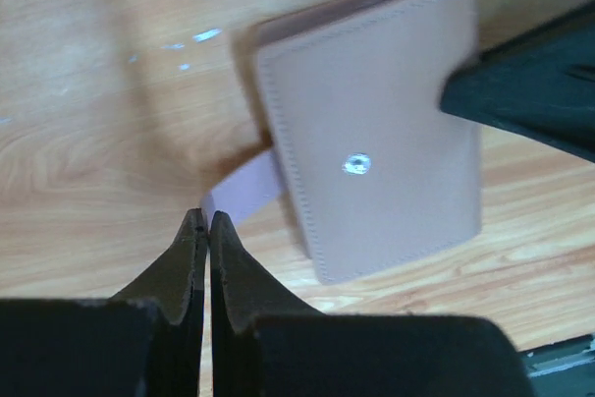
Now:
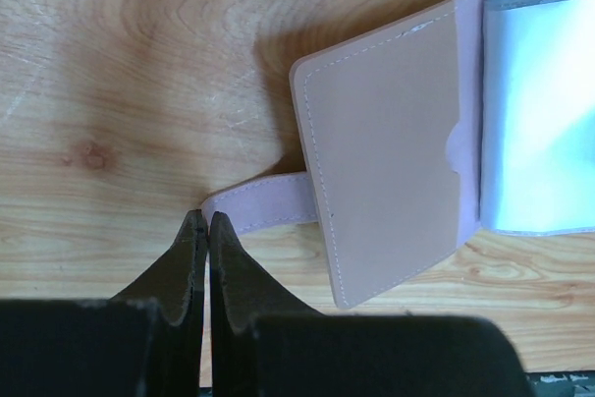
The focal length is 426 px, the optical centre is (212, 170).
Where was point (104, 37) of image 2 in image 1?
out of view
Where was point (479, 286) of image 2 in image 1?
hidden
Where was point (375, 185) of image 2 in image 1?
hidden
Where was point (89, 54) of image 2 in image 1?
out of view
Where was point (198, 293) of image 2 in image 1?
on the gripper
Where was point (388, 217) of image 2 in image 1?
hidden
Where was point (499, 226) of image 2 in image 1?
hidden
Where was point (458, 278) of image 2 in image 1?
hidden
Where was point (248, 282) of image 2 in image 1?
on the gripper
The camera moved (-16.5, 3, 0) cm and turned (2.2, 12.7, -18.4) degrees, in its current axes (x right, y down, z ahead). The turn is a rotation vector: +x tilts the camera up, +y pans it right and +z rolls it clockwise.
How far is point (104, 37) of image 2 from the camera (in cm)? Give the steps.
In image 1: out of view, so can't triangulate
Estimated depth ~ 12.5 cm
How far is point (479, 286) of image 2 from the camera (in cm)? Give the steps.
In image 1: hidden, so can't triangulate
Estimated depth ~ 21.0 cm
